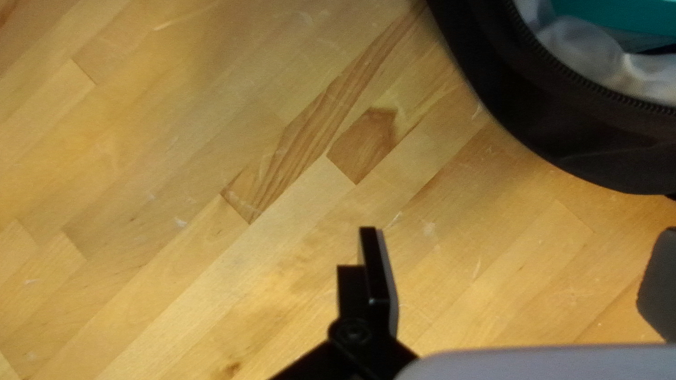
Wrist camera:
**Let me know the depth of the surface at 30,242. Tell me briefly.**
Depth: 11.2 inches.

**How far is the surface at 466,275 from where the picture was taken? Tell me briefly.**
Roughly 10.3 inches from the viewpoint.

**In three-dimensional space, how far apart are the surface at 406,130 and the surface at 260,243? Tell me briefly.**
About 4.3 inches apart.

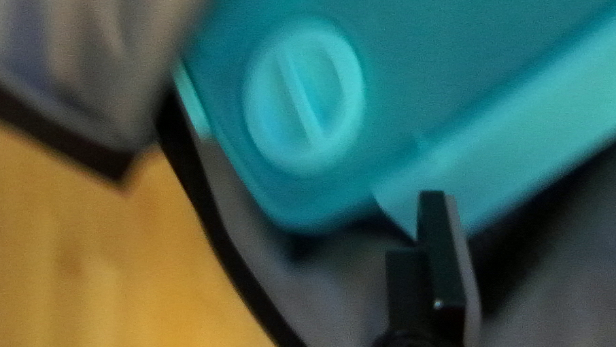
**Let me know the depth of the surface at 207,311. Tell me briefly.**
Depth: 14.1 inches.

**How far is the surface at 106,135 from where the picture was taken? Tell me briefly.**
Roughly 9.1 inches from the viewpoint.

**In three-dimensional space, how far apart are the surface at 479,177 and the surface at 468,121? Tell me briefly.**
About 0.6 inches apart.

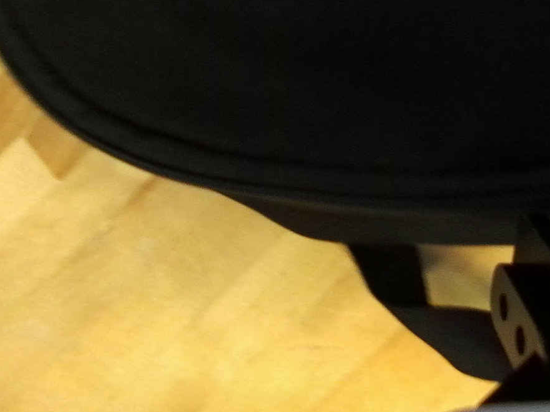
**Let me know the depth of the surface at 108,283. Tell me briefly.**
Depth: 10.9 inches.

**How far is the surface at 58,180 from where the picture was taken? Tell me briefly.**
Roughly 11.2 inches from the viewpoint.

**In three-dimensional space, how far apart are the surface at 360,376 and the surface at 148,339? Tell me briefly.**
About 3.4 inches apart.

